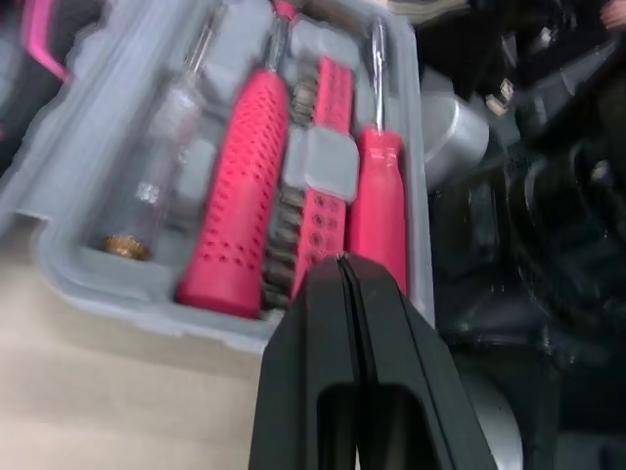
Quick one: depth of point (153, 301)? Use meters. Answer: about 0.093 meters
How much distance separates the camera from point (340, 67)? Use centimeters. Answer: about 15.2 centimeters
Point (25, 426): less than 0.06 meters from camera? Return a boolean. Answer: false
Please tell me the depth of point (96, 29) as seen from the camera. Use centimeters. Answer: about 12.1 centimeters
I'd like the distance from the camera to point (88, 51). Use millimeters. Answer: about 114 millimeters
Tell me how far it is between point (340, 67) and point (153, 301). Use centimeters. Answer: about 11.4 centimeters
